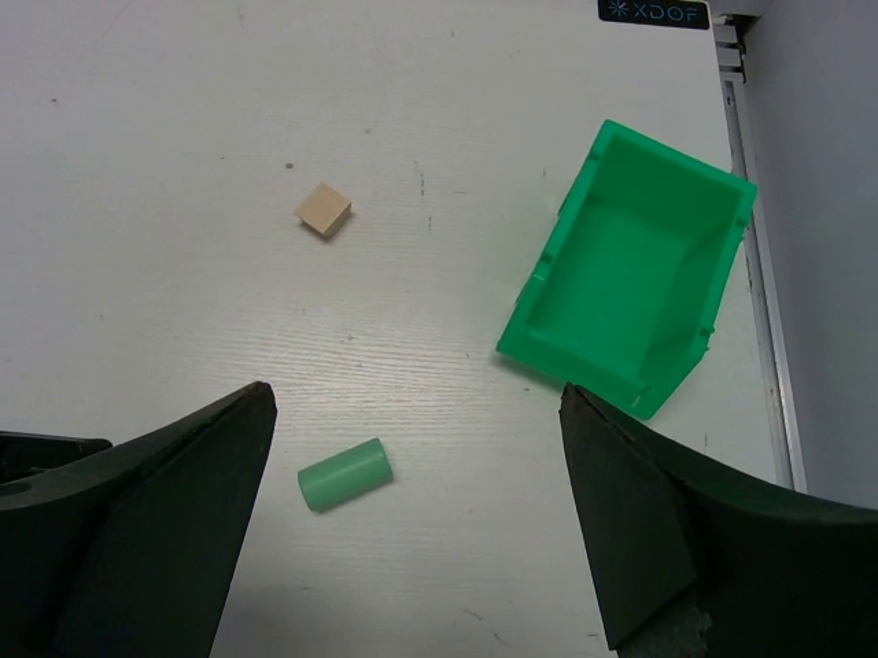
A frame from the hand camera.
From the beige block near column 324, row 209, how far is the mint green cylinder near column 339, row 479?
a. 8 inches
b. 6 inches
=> a. 8 inches
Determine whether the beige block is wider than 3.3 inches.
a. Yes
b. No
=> b. No
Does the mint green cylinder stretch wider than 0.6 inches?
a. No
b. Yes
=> b. Yes
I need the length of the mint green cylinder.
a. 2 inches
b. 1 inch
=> a. 2 inches
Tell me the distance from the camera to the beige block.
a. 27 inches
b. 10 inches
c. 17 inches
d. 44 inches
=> c. 17 inches
